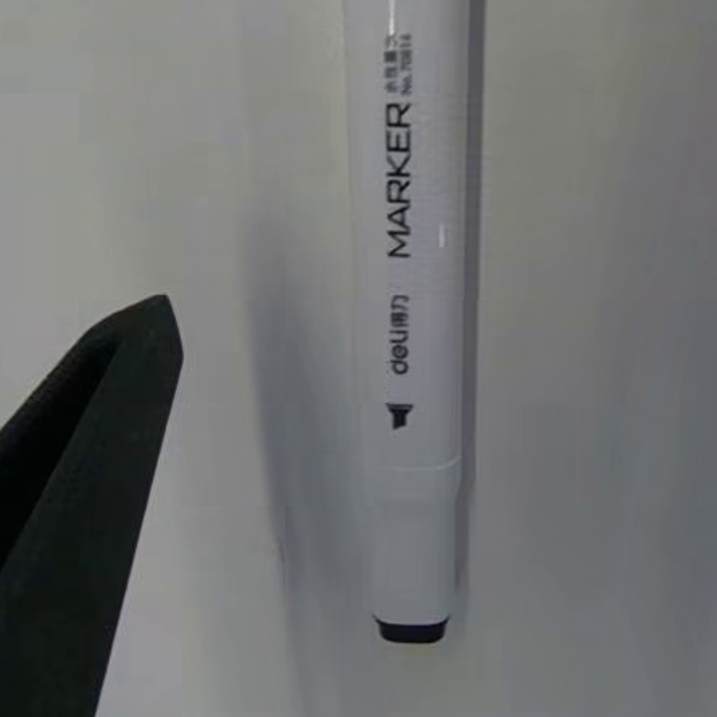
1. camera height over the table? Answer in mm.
147
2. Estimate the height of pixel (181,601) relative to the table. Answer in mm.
0
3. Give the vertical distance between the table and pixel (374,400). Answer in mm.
16
